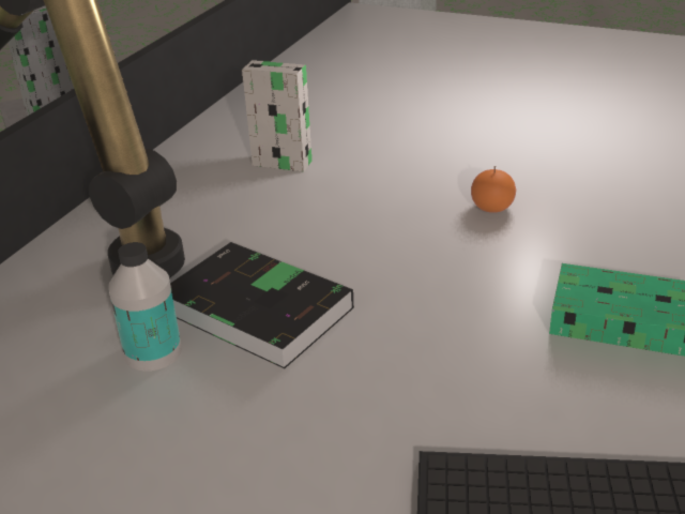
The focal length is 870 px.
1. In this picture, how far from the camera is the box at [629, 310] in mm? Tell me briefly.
It's about 1001 mm away.
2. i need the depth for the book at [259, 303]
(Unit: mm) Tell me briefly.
That's 1053 mm.
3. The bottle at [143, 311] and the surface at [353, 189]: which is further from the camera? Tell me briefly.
Farther: the surface at [353, 189]
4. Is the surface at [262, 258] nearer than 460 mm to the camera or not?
no
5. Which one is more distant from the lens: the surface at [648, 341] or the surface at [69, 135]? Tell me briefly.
the surface at [69, 135]
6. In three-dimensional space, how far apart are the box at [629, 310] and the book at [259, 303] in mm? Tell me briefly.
I'd say 434 mm.
